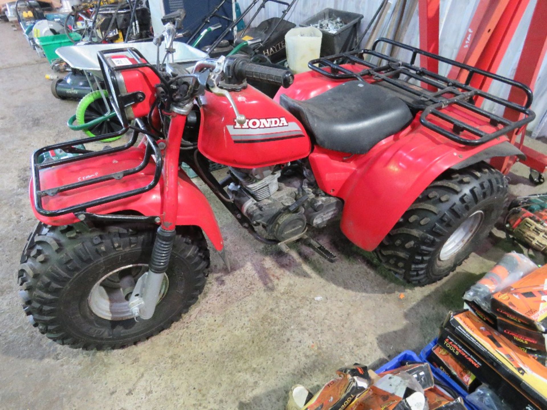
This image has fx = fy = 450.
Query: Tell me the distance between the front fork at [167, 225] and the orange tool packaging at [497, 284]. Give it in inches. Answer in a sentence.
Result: The segment joining the front fork at [167, 225] and the orange tool packaging at [497, 284] has a length of 40.2 inches.
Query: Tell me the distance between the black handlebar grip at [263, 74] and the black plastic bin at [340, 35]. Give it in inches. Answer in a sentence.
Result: The segment joining the black handlebar grip at [263, 74] and the black plastic bin at [340, 35] has a length of 69.3 inches.
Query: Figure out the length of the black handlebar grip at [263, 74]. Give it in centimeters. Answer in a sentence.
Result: The estimated length of the black handlebar grip at [263, 74] is 14.0 centimeters.
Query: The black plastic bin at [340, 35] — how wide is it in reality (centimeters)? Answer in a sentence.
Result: The physical width of the black plastic bin at [340, 35] comes out to 34.1 centimeters.
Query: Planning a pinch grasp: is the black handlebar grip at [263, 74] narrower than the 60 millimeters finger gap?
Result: Yes.
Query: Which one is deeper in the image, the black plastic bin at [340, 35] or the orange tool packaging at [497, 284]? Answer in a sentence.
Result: Of the orange tool packaging at [497, 284] and the black plastic bin at [340, 35], the more remote from the camera is the black plastic bin.
